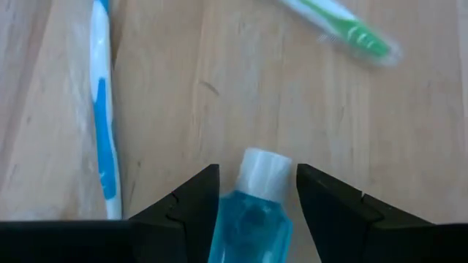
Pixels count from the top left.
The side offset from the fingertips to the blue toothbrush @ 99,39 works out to 0.086 m left.
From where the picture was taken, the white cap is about 0.115 m away.
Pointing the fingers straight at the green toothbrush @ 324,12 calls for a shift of 0.036 m right and 0.072 m up.
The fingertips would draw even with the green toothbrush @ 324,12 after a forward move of 0.042 m.
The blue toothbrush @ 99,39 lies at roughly 0.131 m from the camera.
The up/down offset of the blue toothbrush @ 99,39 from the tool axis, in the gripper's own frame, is 0.058 m up.
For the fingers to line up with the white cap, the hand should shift 0.004 m right.
